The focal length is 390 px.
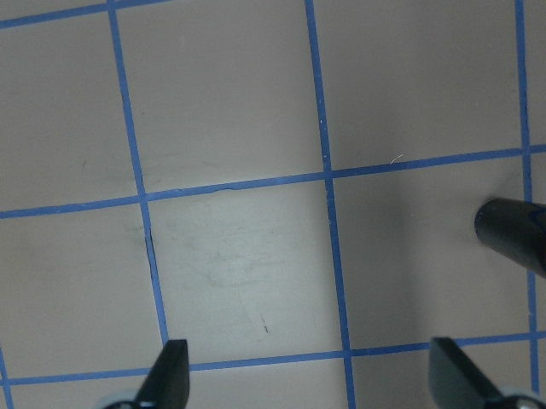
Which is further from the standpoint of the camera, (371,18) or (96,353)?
(96,353)

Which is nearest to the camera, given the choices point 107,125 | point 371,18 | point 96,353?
point 371,18

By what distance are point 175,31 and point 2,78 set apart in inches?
9.13

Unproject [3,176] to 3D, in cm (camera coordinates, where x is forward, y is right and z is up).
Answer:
(51.7, -35.9, 3.6)

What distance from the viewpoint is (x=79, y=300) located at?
0.533m

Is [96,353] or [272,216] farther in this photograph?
[96,353]

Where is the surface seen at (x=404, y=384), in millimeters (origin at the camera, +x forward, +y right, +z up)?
(524, 170, -241)

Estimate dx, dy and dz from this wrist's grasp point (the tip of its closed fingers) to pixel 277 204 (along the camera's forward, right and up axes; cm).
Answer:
(34.2, -1.1, 5.8)

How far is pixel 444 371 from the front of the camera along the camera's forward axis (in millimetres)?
132

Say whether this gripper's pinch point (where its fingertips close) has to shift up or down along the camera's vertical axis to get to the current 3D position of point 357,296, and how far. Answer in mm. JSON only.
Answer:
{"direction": "down", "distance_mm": 63}

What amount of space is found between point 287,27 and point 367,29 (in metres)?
0.096

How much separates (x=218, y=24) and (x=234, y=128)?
0.412ft

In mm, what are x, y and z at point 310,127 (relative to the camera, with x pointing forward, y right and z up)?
(488, 42, 95)

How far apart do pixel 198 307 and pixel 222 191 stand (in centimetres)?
15.9

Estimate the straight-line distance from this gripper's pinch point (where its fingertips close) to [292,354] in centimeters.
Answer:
39.4

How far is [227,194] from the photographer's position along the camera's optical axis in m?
0.505

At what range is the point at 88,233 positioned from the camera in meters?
0.521

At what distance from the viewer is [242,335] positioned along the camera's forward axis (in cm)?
52.7

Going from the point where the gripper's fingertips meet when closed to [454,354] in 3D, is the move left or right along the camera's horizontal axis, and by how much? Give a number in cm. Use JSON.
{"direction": "right", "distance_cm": 4.6}

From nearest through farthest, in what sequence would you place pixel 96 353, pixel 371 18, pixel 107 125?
1. pixel 371 18
2. pixel 107 125
3. pixel 96 353

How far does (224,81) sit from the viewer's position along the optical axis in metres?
0.487

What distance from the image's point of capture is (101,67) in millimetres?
493

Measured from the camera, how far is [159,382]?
11.6 centimetres

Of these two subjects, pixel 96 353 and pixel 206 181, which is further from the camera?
pixel 96 353

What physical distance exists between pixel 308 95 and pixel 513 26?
9.91 inches

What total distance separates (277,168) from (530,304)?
367 millimetres

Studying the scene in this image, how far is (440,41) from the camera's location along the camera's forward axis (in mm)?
467
